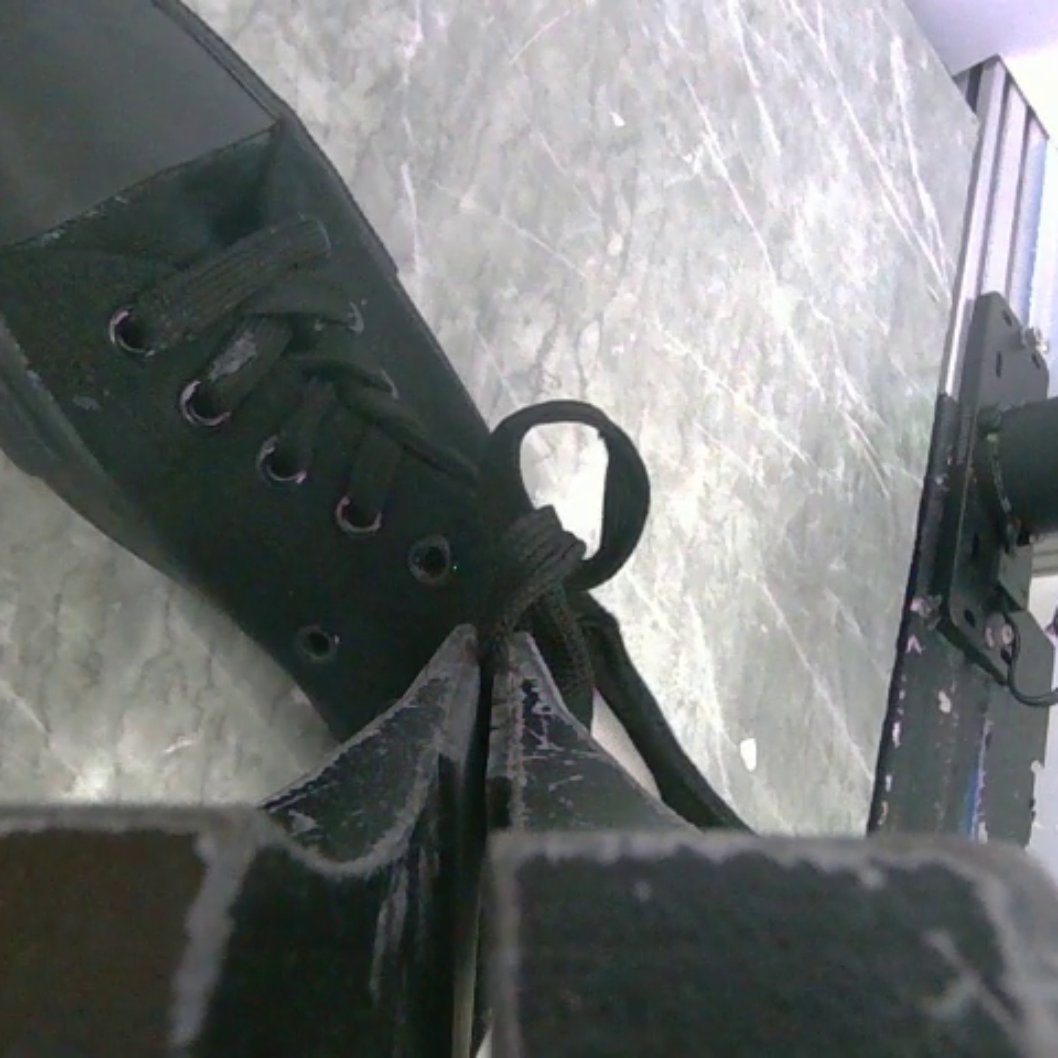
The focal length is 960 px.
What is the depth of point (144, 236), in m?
0.161
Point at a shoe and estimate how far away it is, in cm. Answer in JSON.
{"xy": [201, 369], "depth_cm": 16.5}
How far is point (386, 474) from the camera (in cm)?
17.7
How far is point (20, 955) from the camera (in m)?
0.031
